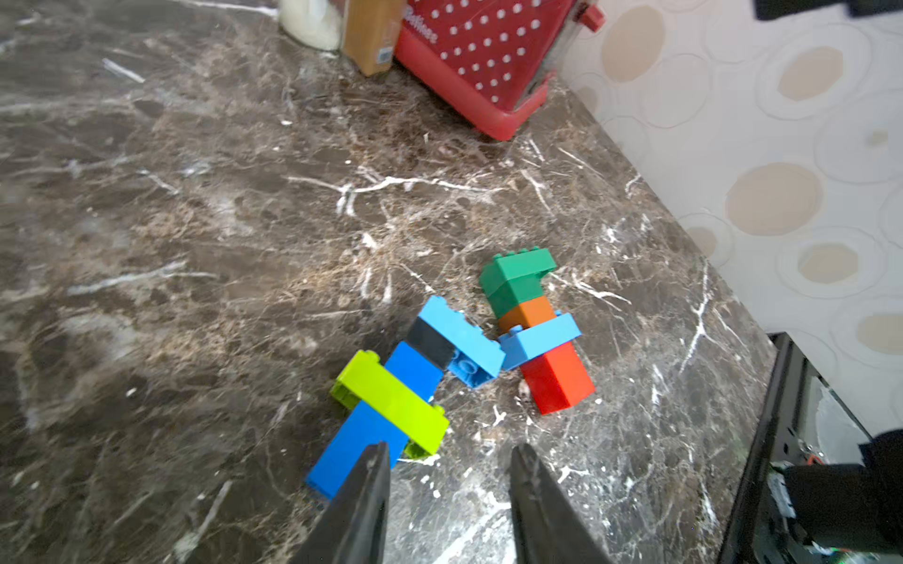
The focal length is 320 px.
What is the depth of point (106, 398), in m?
0.147
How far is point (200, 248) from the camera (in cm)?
19.4
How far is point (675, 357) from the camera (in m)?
0.357
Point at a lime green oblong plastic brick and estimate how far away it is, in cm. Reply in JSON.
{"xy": [368, 382], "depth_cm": 16.9}
